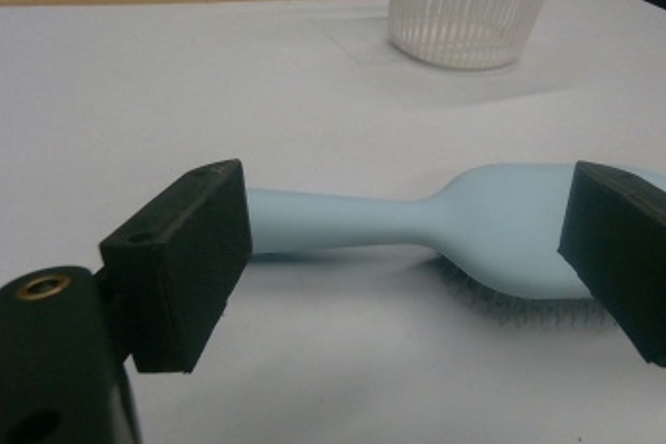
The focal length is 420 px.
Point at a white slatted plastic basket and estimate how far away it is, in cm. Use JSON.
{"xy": [462, 22], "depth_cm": 31.7}
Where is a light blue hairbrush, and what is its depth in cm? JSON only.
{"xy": [489, 221], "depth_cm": 16.3}
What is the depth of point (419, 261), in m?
0.188
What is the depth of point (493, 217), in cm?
16.4
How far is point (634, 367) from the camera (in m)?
0.163
